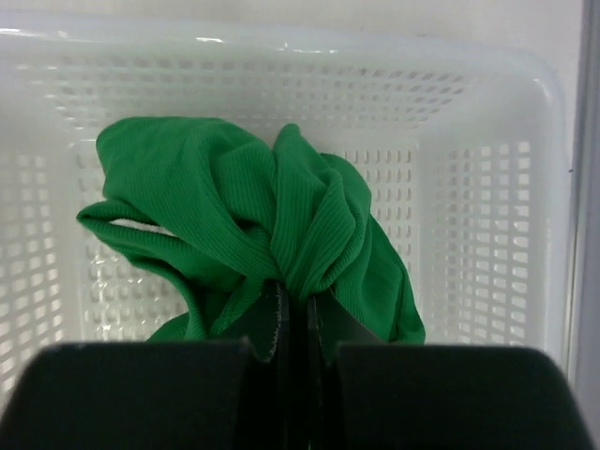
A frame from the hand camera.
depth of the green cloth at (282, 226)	0.11 m.
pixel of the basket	(487, 244)
